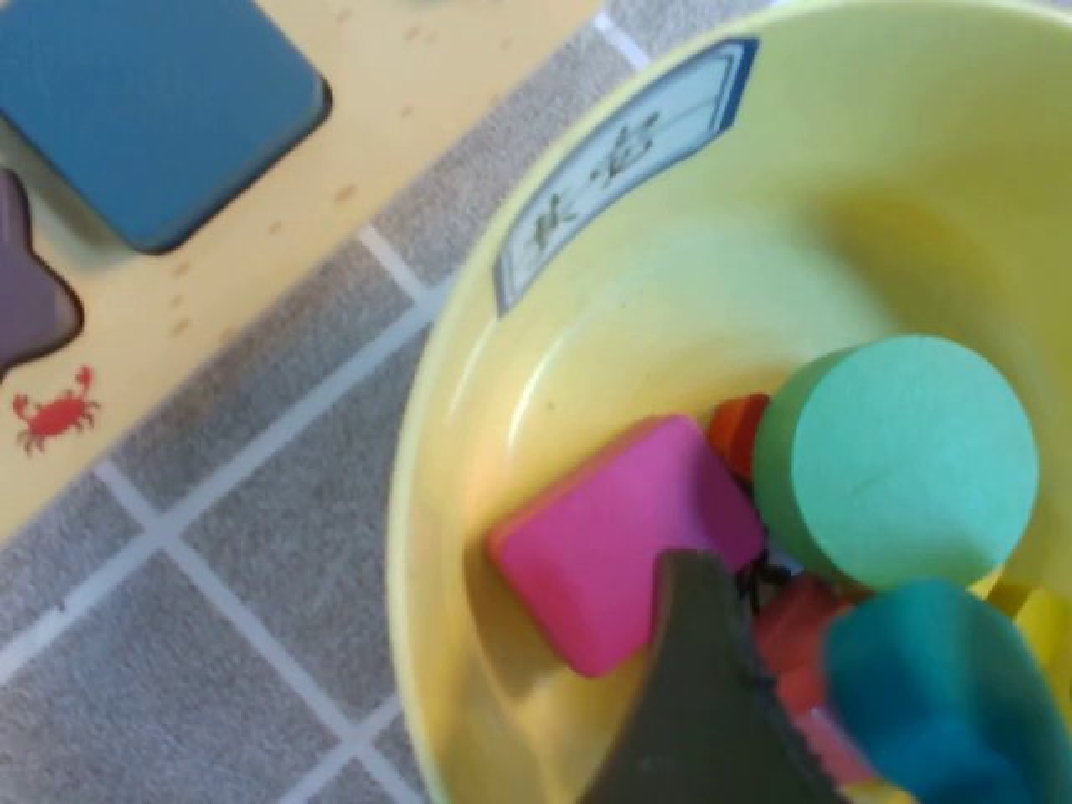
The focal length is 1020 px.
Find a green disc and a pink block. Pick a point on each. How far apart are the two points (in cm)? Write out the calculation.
Green disc: at (898, 461), depth ≈ 13.7 cm
Pink block: at (620, 535), depth ≈ 14.3 cm
Gap across the image ≈ 3.8 cm
Depth gap = 14.3 - 13.7 = 0.6 cm
Distance = sqrt(gap across the image^2 + depth gap^2) = sqrt(3.8^2 + 0.6^2) = 3.8 cm
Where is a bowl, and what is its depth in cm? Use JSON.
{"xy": [553, 335], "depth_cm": 15.1}
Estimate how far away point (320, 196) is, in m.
0.150
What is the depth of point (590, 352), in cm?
15.4
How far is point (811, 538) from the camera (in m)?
0.135
